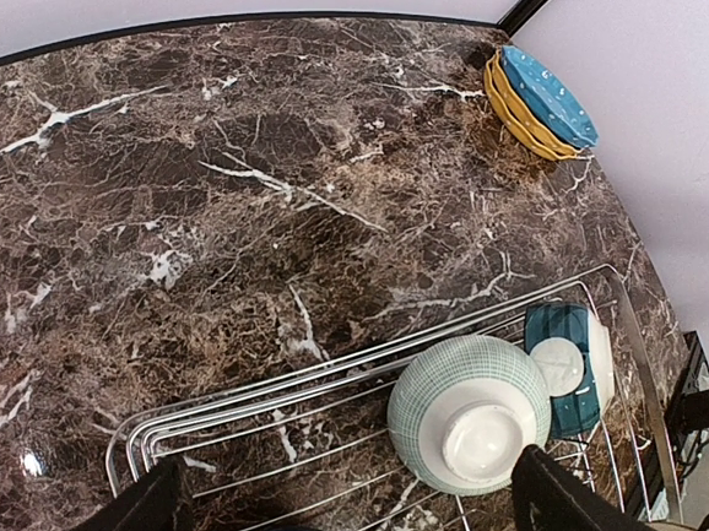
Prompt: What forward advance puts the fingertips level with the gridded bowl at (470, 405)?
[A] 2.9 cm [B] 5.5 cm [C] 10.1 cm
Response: C

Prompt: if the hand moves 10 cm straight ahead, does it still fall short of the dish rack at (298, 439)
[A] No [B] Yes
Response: B

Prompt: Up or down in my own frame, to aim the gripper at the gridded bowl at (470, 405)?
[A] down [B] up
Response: A

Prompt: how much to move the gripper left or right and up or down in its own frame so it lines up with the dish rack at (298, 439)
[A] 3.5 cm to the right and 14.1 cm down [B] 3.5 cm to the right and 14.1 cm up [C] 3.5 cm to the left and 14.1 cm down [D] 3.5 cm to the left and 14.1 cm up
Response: C

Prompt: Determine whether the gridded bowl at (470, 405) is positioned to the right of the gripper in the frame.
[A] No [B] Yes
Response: B

